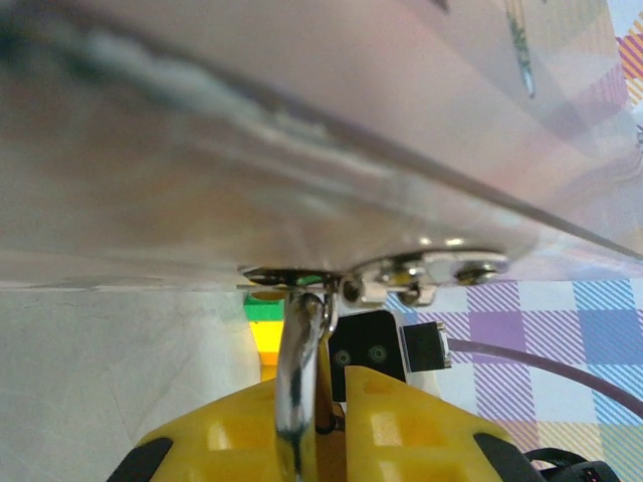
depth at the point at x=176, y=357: 9.2 inches
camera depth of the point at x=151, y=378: 8.3 inches
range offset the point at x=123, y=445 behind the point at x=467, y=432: 4.9 inches
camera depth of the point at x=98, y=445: 6.8 inches
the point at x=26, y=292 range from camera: 5.6 inches
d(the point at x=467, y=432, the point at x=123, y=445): 7.2 inches
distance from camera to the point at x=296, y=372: 2.4 inches
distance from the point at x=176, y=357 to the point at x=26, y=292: 4.3 inches
